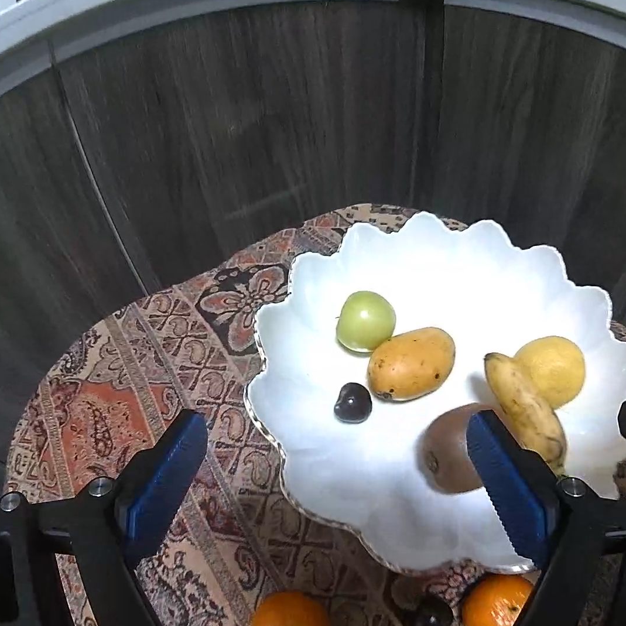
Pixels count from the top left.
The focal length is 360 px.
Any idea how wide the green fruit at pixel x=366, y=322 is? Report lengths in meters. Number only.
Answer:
0.042
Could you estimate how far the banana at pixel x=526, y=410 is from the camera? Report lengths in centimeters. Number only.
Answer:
20.4
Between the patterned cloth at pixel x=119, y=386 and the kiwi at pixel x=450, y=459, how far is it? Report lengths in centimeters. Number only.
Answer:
27.6
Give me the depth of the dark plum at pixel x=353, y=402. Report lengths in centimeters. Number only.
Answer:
24.0
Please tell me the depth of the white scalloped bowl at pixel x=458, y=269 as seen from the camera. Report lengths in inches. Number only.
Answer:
12.2
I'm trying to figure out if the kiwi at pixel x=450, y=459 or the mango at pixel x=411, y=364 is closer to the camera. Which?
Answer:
kiwi
